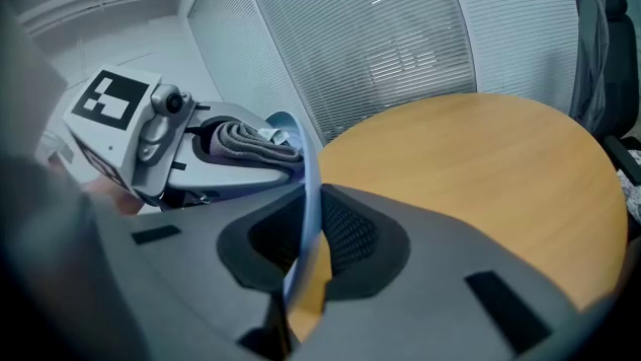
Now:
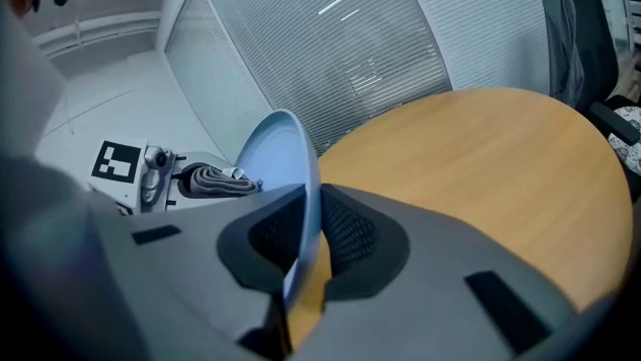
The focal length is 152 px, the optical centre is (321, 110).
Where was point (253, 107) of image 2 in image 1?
[274, 81]
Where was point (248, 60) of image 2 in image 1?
[274, 32]
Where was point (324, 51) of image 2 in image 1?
[354, 32]
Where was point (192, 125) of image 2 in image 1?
[209, 92]
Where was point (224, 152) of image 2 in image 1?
hidden
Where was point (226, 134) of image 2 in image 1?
[241, 104]
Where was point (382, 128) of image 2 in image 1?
[402, 117]
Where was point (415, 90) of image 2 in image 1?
[439, 86]
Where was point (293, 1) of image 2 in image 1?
out of view
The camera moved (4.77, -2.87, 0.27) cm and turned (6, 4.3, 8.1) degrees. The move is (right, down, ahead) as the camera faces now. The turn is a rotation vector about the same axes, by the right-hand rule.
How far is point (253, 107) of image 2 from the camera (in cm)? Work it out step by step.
In image 1: (274, 81)
Lens distortion: small
Without the rotation = (274, 81) rotated by (-6, -4.3, -8.1) degrees = (259, 104)
Parallax in x = 259 − 253 = 6 px, too small to triangulate
Depth ≈ 116.2 cm
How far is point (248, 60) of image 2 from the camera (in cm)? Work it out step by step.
In image 1: (274, 32)
Lens distortion: too large to triangulate
Depth ≈ 100.7 cm
